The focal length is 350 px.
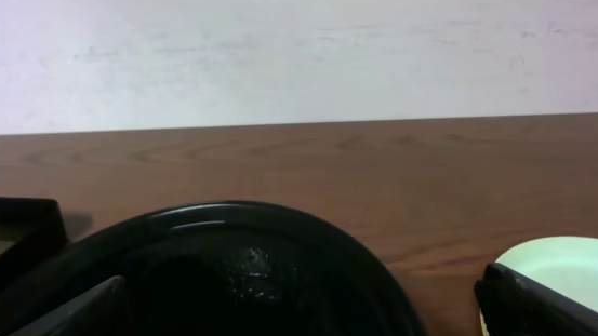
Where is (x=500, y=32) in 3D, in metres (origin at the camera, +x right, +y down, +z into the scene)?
(0.293, -0.197, 0.511)

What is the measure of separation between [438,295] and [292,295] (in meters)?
0.128

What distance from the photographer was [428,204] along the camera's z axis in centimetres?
42.1

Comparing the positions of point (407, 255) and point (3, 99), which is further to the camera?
point (3, 99)

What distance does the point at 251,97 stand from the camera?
1.975 feet

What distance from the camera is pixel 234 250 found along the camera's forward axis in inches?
14.00

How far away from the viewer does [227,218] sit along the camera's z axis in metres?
0.381

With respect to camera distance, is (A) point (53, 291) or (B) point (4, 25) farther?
(B) point (4, 25)

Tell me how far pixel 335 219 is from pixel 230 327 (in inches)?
6.78

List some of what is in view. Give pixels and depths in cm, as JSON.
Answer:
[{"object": "plates", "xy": [305, 328], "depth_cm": 28.2}]

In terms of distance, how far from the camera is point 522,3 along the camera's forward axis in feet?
1.609

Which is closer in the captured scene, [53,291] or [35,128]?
[53,291]

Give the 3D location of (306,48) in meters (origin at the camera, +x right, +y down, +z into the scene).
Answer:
(0.012, -0.188, 0.551)

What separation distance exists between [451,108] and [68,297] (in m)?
0.569

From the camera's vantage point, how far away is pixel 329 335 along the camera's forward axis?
0.901ft

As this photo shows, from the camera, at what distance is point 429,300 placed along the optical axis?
11.87 inches

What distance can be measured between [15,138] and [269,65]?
1.859 ft

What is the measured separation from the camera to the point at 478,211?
40.5 centimetres
